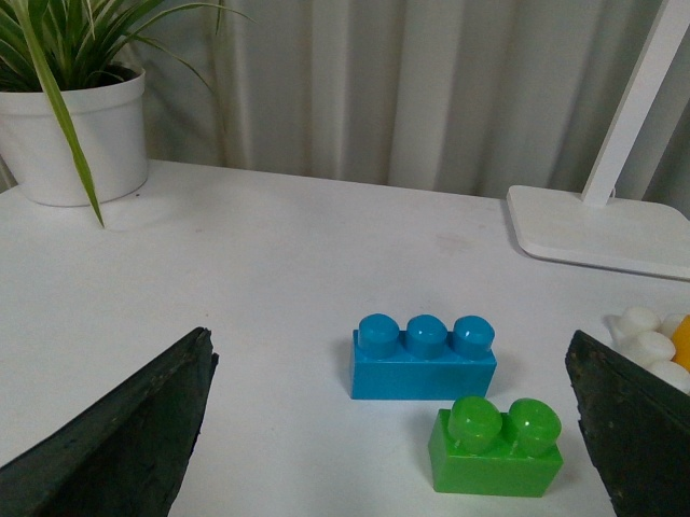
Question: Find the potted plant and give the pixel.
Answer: [76, 117]

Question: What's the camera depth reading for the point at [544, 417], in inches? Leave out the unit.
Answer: 9.0

